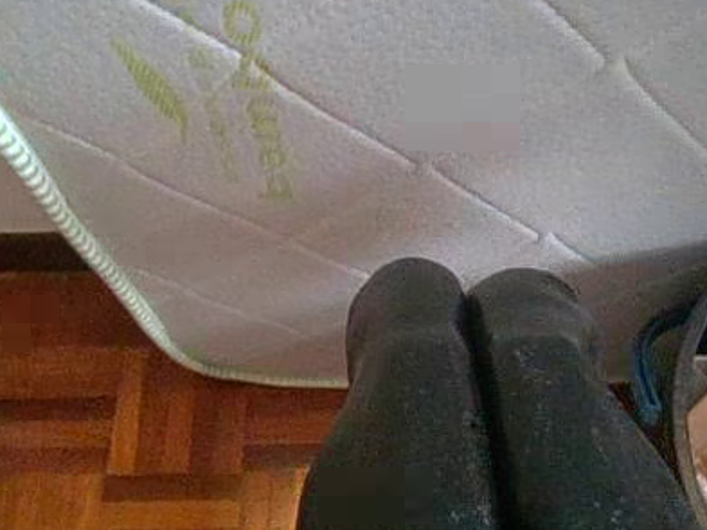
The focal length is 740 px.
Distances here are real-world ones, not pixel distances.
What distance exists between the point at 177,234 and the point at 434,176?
16.3 centimetres

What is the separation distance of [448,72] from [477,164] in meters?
0.073

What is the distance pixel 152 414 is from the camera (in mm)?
733

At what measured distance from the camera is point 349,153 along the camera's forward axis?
0.377 m

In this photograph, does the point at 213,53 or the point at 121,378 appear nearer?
the point at 213,53

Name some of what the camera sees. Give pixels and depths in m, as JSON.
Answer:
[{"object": "wood floor", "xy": [26, 520], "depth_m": 0.696}]

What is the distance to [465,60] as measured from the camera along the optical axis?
0.316 meters

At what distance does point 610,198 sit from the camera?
413 millimetres

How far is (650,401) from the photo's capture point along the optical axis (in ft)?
1.543

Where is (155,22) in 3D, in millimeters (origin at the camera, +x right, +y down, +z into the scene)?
(-80, -98, 300)

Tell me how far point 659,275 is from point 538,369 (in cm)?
47.5

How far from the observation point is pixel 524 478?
2.36 inches

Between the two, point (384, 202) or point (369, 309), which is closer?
point (369, 309)

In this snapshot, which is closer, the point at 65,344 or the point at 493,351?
the point at 493,351

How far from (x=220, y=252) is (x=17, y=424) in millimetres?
399

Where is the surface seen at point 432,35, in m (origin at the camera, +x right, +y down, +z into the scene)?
(0.033, -0.096, 0.304)

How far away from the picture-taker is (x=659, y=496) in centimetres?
5.8

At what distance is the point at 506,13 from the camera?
29.2 centimetres
